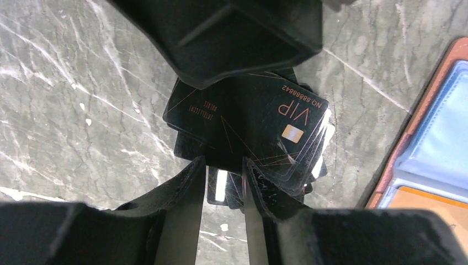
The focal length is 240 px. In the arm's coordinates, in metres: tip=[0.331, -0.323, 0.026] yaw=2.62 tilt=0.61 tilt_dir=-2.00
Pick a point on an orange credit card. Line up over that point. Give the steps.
Orange credit card: at (411, 198)
Spot straight below the gripper: (224, 160)
Gap right in the image ≈ 0.124 m
Gap up in the image ≈ -0.025 m
Image right, in the arm's axes = (cos(yaw), sin(yaw)) = (cos(2.62), sin(2.62)) = (-0.867, 0.498)
Image up, in the arm's axes = (-sin(yaw), cos(yaw)) = (-0.498, -0.867)
Move = gap right · image right + gap up · image up = 0.124 · (-0.867, 0.498) + (-0.025) · (-0.498, -0.867) = (-0.095, 0.083) m
Target = tip + move = (0.331, -0.323) + (-0.095, 0.083) = (0.236, -0.240) m
Length of the move = √((-0.095)² + 0.083²) = 0.126 m
Already lined up (within 0.02 m)? 0.126 ≥ 0.02, so no
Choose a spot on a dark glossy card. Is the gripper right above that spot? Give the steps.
Dark glossy card: at (229, 115)
Spot straight below the gripper: (224, 160)
Gap right in the image ≈ 0.004 m
Gap up in the image ≈ 0.029 m
Image right, in the arm's axes = (cos(yaw), sin(yaw)) = (cos(2.62), sin(2.62)) = (-0.867, 0.498)
Image up, in the arm's axes = (-sin(yaw), cos(yaw)) = (-0.498, -0.867)
Move = gap right · image right + gap up · image up = 0.004 · (-0.867, 0.498) + 0.029 · (-0.498, -0.867) = (-0.018, -0.023) m
Target = tip + move = (0.331, -0.323) + (-0.018, -0.023) = (0.313, -0.346) m
Length of the move = √((-0.018)² + (-0.023)²) = 0.029 m
Lined up (within 0.02 m)? 0.029 ≥ 0.02, so no
